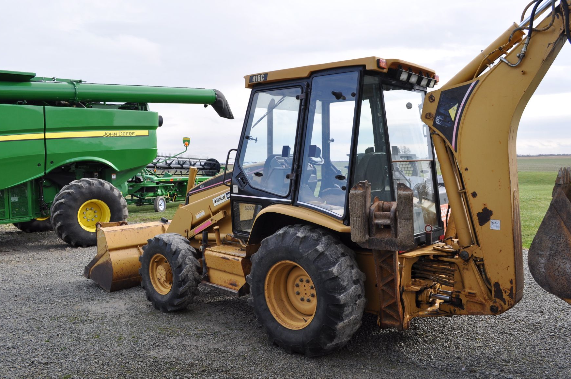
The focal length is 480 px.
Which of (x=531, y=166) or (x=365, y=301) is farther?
(x=531, y=166)

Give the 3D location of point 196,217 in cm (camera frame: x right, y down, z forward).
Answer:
(-105, 33, 573)

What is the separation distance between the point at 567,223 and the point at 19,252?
368 inches

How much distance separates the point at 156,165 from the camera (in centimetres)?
1565

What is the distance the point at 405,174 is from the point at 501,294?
1.25 m

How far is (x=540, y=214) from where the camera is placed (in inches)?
516

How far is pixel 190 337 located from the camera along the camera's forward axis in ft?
15.0

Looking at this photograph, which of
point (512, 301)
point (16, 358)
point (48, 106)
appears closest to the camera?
point (512, 301)

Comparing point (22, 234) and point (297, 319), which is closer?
point (297, 319)

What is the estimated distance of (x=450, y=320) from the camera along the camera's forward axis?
486 cm

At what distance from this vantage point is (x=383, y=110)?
4101 mm

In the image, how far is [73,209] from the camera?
9.26m

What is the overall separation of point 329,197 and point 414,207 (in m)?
0.75

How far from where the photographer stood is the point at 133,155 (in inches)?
433

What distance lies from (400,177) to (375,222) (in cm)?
76

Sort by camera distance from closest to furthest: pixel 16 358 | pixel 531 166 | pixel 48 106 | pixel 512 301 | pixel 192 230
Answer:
pixel 512 301 < pixel 16 358 < pixel 192 230 < pixel 48 106 < pixel 531 166

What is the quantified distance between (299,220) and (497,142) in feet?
5.98

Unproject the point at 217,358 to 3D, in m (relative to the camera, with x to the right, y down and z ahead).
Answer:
(-0.57, 1.44, 4.08)

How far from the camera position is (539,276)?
3355 millimetres

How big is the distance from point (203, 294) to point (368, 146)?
121 inches

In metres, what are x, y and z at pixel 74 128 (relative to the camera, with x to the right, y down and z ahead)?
(-4.38, -1.28, 9.99)

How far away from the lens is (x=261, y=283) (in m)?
4.25

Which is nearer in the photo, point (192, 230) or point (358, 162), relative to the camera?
point (358, 162)
